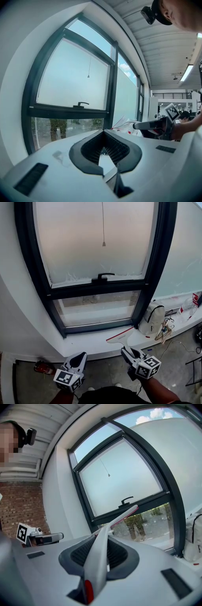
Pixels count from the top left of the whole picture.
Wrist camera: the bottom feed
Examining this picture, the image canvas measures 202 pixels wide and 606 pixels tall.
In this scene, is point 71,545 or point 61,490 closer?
point 71,545

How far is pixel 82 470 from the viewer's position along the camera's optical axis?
83.8 cm

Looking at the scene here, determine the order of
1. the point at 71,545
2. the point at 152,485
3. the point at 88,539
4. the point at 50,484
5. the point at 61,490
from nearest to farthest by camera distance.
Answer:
the point at 71,545 < the point at 88,539 < the point at 152,485 < the point at 61,490 < the point at 50,484

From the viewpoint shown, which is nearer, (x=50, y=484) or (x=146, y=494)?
(x=146, y=494)

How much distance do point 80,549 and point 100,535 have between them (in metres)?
0.04

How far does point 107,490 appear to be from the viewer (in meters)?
0.68

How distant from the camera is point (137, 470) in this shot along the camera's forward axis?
49.6 cm

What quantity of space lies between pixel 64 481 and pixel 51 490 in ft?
0.92

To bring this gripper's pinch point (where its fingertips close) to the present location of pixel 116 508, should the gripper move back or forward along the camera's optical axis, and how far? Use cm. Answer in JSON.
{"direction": "forward", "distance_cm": 54.3}

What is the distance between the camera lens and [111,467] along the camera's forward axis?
2.042 ft

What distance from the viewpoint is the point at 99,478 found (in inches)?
28.15

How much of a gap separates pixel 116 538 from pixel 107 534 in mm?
18

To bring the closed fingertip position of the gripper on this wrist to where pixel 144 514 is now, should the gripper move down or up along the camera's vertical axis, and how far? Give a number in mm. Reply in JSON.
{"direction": "down", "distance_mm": 38}

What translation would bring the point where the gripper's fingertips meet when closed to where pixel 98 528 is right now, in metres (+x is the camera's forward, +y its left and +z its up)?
(0.680, 0.027, -0.270)

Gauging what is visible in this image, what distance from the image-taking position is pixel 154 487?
17.15 inches

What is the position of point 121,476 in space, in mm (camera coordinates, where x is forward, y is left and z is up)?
(582, -221, 301)

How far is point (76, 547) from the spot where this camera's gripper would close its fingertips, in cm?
4.9

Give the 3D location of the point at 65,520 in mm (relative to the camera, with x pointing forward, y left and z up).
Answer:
(539, 361, -154)

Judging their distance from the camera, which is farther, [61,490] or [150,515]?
[61,490]

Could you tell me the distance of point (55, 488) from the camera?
618 mm

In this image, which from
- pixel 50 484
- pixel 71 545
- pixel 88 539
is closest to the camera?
pixel 71 545

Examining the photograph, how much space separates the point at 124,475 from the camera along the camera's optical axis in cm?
56.8

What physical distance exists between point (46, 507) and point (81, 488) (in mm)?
867

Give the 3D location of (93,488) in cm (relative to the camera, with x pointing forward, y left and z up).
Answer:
(77.5, 9.7, 21.9)

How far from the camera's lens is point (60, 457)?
695 mm

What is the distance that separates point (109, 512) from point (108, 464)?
22.33 inches

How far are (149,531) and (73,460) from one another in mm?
1527
